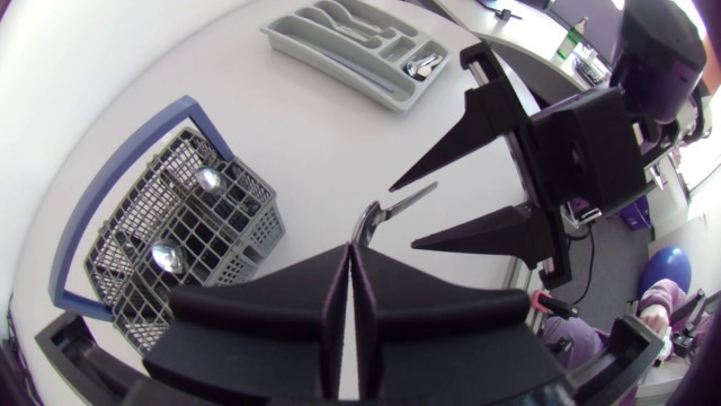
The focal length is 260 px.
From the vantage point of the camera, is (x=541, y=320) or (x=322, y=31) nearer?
(x=541, y=320)

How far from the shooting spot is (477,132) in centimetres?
12.4

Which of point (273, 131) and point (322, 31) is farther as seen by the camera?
point (322, 31)

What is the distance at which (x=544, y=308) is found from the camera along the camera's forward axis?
0.263m

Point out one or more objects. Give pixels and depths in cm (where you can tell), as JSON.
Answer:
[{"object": "grey plastic drawer tray", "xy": [328, 70], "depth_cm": 45.1}, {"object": "silver metal spoon", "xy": [402, 205]}]

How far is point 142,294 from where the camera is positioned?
161 mm

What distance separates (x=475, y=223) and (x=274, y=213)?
19.2 centimetres

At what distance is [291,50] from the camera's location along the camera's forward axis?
461 mm

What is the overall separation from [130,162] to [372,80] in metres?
0.442

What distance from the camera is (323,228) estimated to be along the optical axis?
0.338 metres

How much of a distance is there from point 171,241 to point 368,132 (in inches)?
13.01

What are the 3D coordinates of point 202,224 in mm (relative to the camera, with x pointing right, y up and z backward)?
(-135, -37, -204)

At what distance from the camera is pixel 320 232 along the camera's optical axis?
33.5 cm

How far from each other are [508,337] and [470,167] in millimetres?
425

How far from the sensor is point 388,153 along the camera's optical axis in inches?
15.86

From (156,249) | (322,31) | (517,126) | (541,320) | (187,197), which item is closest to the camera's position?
(517,126)

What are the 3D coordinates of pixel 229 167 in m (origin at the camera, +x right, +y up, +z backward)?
(-0.118, 0.016, -0.231)

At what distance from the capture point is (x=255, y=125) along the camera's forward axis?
0.398 metres
